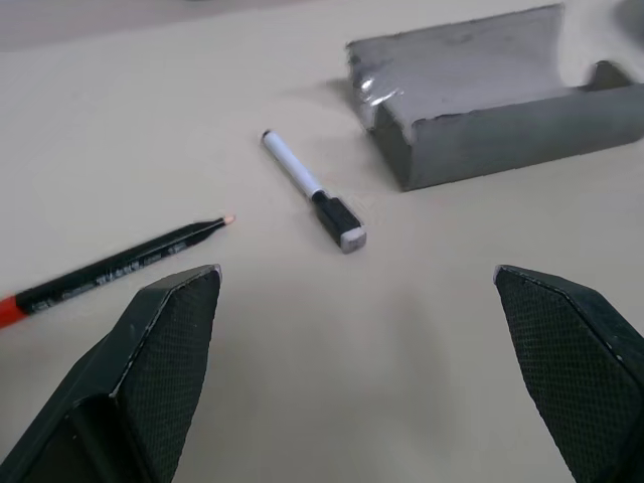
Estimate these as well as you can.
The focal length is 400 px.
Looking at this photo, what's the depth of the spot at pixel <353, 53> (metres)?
approximately 0.264 metres

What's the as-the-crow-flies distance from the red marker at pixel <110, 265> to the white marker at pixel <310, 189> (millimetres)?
approximately 106 millimetres

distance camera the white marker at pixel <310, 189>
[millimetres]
approximately 215 millimetres

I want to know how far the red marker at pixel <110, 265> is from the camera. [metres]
approximately 0.190 metres

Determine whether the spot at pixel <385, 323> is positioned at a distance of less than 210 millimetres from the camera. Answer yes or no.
yes

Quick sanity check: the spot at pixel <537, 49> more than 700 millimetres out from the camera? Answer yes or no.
no

